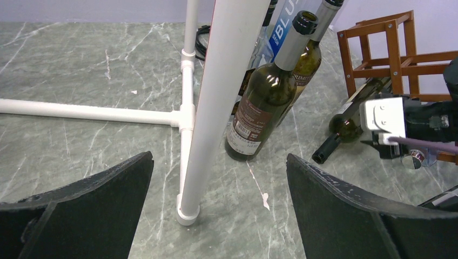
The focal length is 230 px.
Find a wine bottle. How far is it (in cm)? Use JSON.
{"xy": [268, 97], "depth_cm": 33.0}
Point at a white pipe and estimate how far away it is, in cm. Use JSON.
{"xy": [239, 14], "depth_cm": 10.5}
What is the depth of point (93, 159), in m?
0.41
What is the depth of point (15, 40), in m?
0.52
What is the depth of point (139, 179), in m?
0.13
